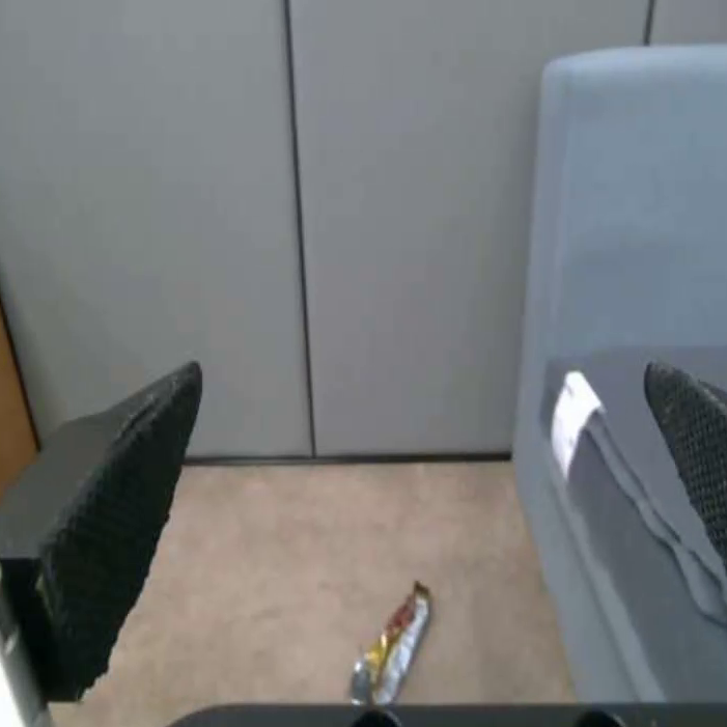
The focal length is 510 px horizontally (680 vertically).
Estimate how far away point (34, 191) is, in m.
0.849
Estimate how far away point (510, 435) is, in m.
1.034
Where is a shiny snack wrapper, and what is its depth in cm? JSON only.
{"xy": [382, 670], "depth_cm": 65.7}
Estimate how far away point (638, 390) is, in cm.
56.5
